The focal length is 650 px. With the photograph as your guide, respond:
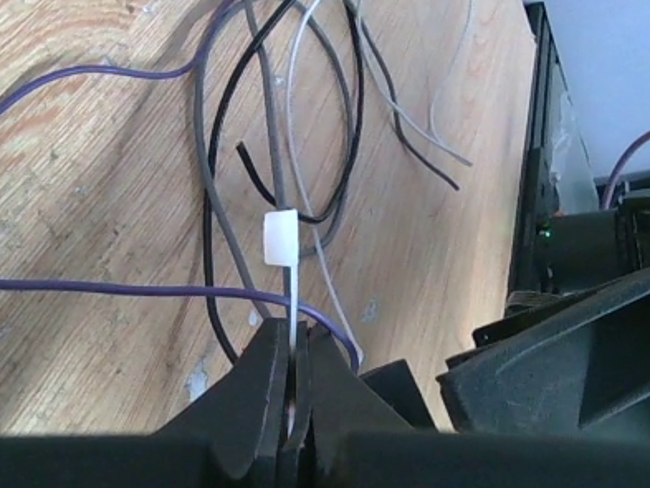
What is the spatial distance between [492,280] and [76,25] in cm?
34.5

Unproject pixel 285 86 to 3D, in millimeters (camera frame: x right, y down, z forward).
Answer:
(-16, -61, 252)

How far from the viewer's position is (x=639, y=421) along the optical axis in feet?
0.52

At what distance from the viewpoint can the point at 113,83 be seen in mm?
176

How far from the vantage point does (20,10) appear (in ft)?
0.50

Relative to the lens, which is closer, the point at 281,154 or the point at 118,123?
the point at 118,123

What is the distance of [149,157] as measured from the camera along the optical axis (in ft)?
0.61

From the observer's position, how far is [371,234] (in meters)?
0.30

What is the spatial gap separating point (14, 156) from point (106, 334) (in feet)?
0.16

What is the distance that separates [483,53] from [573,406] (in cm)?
39.7

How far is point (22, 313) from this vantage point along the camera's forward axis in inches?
5.66

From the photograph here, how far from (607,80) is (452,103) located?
44.4cm

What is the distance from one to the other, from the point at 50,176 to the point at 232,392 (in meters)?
0.09

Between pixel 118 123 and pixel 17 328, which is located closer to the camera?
pixel 17 328

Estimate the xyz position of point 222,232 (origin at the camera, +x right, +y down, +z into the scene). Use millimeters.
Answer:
(-33, -4, 208)

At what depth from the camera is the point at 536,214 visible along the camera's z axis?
540mm

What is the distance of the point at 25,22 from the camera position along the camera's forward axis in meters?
0.15

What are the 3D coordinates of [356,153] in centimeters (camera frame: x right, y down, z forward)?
(1.3, -4.0, 28.9)

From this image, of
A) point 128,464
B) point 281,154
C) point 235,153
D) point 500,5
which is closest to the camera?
point 128,464

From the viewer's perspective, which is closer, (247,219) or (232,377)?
(232,377)

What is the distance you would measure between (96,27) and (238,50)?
2.53 inches

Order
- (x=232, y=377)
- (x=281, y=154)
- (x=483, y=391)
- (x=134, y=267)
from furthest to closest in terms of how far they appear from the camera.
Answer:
1. (x=281, y=154)
2. (x=134, y=267)
3. (x=483, y=391)
4. (x=232, y=377)

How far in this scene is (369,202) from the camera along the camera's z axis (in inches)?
11.91
